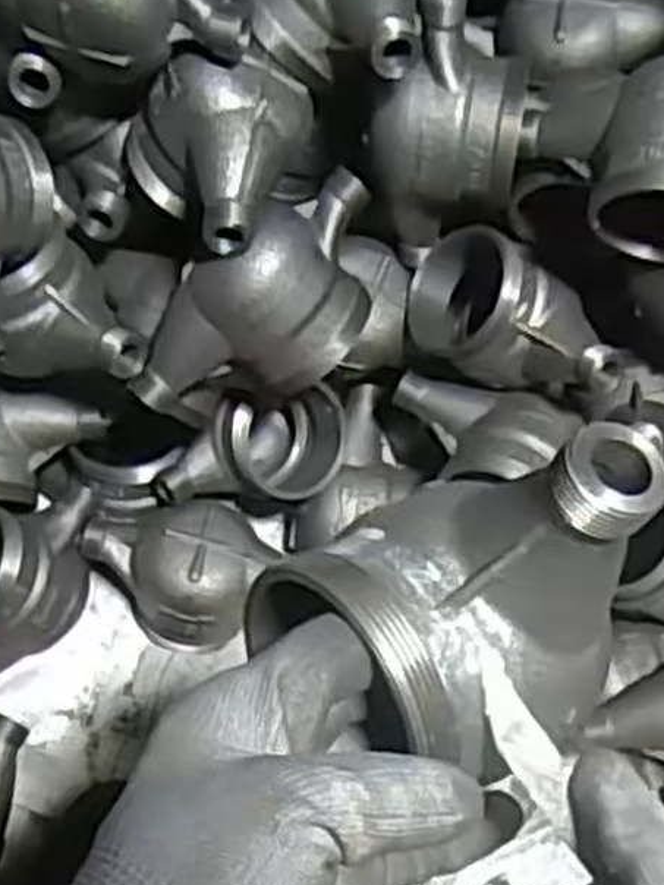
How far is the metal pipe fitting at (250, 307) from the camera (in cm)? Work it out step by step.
Edges: (132, 382), (367, 199)
True size ≈ 15.7 cm
Apparent size = √((367 − 132)² + (382 − 199)²) = 298 px
Focal length ≈ 1150 px
Depth = focal length × true size / apparent size = 1150 × 15.7 / 298 = 60.6 cm
